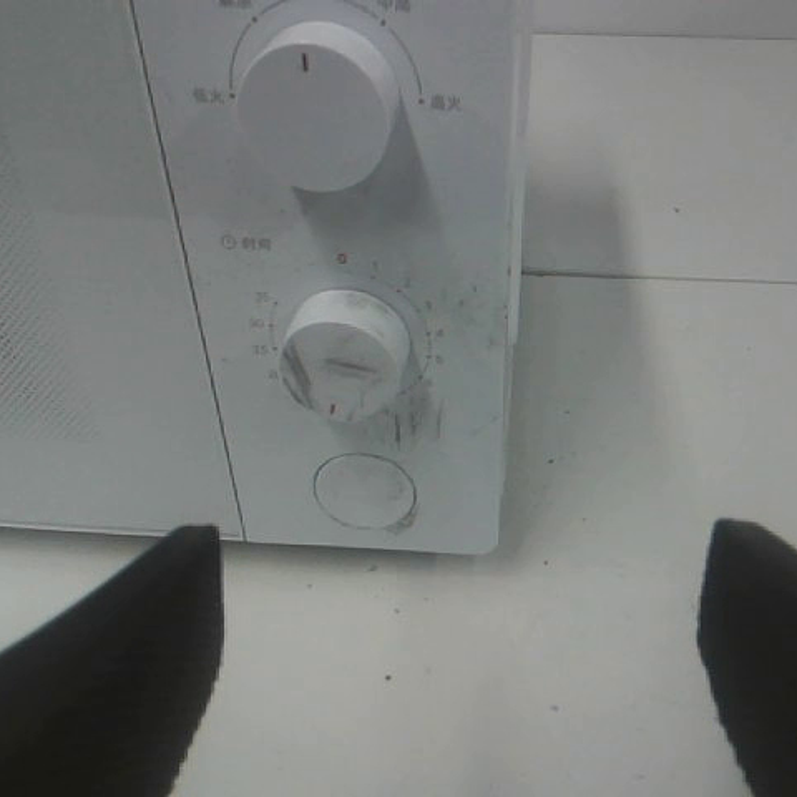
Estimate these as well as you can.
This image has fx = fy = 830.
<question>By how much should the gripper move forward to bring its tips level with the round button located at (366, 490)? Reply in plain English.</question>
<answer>The along-axis distance from the fingertips to the round button located at (366, 490) works out to 15.4 centimeters.</answer>
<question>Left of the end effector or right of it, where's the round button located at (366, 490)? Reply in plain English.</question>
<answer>In this image, the round button located at (366, 490) sits on the gripper's left.</answer>
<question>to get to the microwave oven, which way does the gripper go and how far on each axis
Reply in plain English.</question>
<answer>In the end effector's own frame, reaching the microwave oven takes a move of 6.4 centimeters to the left, 2.7 centimeters up and 13.6 centimeters forward.</answer>
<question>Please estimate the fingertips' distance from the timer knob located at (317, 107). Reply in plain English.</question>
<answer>The straight-line distance between the gripper tips and the timer knob located at (317, 107) is 12.8 centimeters.</answer>
